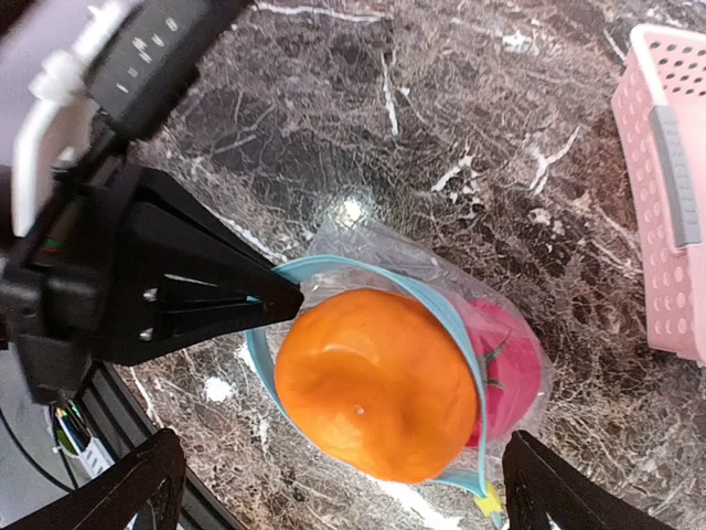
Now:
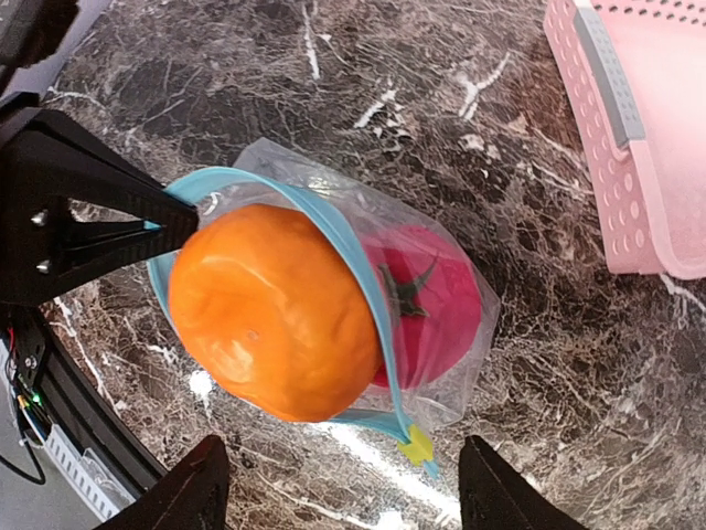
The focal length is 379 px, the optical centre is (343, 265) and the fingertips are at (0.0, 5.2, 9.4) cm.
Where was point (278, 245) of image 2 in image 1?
[396, 335]
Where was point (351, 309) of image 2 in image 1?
[460, 396]
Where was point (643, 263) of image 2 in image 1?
[682, 348]
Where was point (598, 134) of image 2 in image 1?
[655, 221]
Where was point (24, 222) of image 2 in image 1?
[134, 296]
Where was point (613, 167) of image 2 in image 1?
[666, 256]
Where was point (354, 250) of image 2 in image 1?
[466, 341]
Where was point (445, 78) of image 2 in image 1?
[518, 149]
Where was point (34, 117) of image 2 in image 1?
[139, 180]
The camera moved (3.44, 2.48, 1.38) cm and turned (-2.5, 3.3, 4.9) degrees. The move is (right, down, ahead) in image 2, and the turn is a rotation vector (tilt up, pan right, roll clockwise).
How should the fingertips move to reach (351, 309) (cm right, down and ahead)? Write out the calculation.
Same point in image 1: (460, 396)
Lens distortion: too large to triangulate
Depth by eye ~ 11.3 cm
Right of the camera = (x - centre x) * depth / focal length = (351 - 343) * 11.3 / 379 = 0.2 cm
Down from the camera = (y - centre y) * depth / focal length = (309 - 265) * 11.3 / 379 = 1.3 cm
From the fingertips = (right, down, depth) - fingertips = (0.2, 1.3, 11.3) - (0.0, 5.2, 9.4) = (0.2, -3.9, 1.9) cm
Between the fingers? no
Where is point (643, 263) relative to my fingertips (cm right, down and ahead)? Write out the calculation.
Same point in image 1: (682, 348)
Lens distortion: too large to triangulate
Depth by eye ~ 14.8 cm
Right of the camera ~ 15.0 cm
Down from the camera ~ -0.1 cm
From the fingertips = (right, down, depth) - fingertips = (15.0, -0.1, 14.8) - (0.0, 5.2, 9.4) = (15.0, -5.3, 5.4) cm
Between the fingers? no
